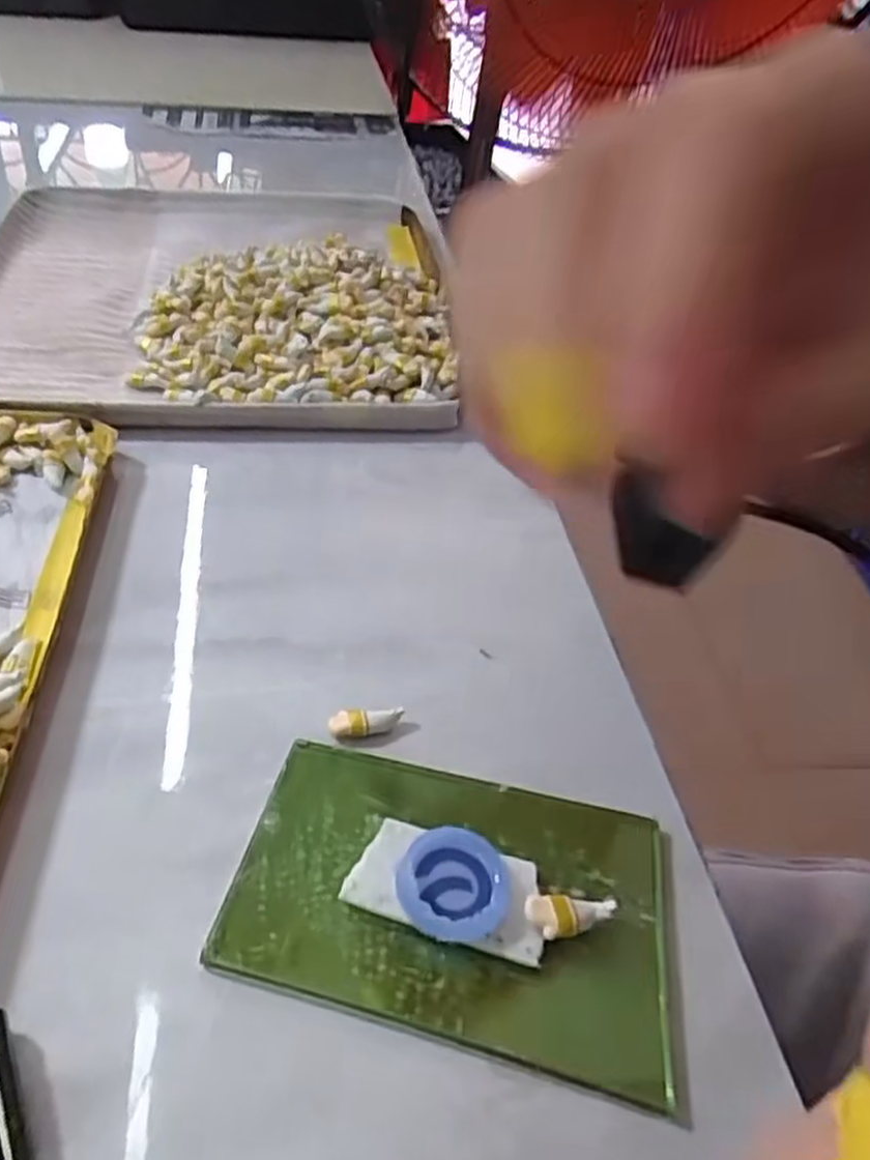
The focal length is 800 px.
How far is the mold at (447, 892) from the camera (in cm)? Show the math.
Endpoints: (454, 827), (454, 944)
Real size ~ 2.8 cm
Apparent size = 944 - 827 = 117 px
Distance = focal length * real size / apparent size = 800 * 2.8 / 117 = 19.1 cm
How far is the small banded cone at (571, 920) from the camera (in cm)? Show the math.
Endpoints: (525, 908), (617, 908)
Real size ~ 2.2 cm
Apparent size = 617 - 525 = 92 px
Distance = focal length * real size / apparent size = 800 * 2.2 / 92 = 19.1 cm
